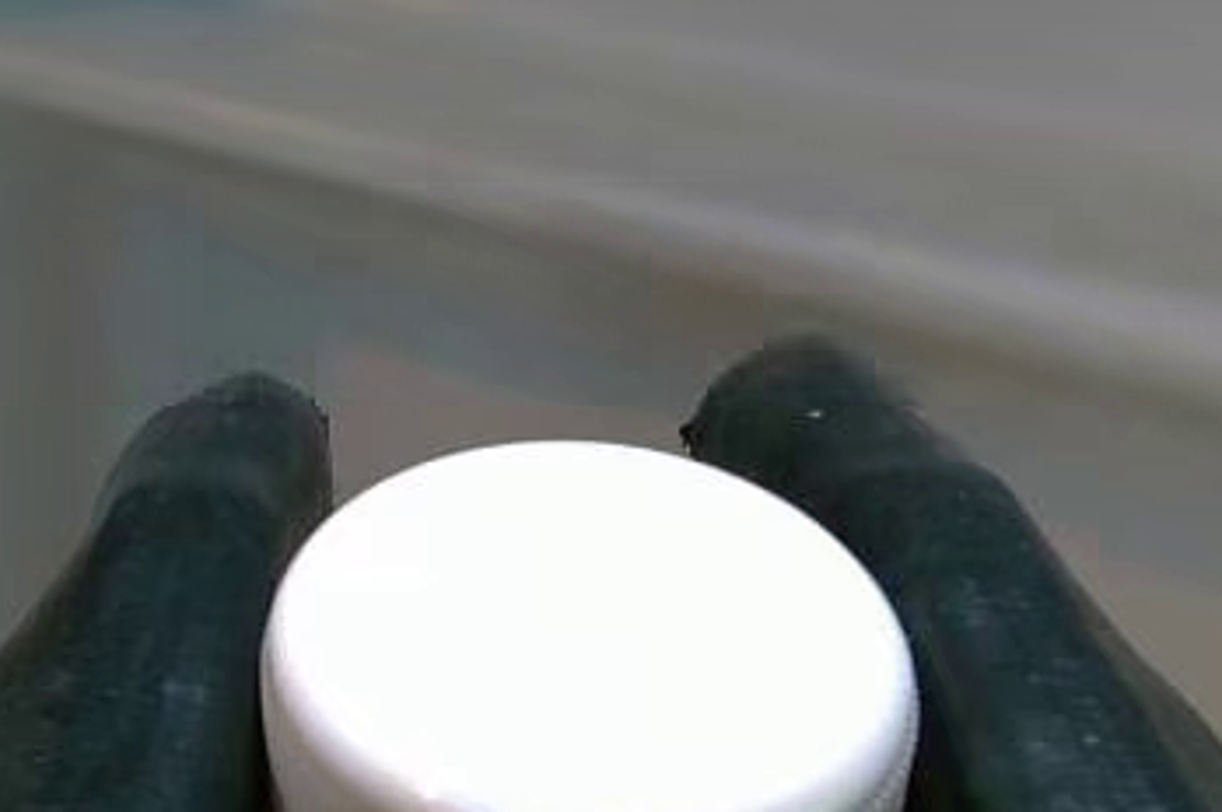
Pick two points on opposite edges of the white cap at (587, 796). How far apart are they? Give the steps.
True size: about 2.6 cm
Endpoints: (278, 796), (898, 796)
Size in the image = 898 - 278 = 620 px
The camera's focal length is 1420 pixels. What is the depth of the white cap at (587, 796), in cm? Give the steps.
Depth = focal length * true size / size in the image = 1420 * 2.6 / 620 = 6.0 cm
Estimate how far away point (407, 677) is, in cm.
6.2
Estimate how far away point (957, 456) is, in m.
0.08
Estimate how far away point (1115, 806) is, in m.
0.06
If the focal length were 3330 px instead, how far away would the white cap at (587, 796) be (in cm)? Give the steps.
Depth = focal length * true size / size in the image = 3330 * 2.6 / 620 = 14.0 cm
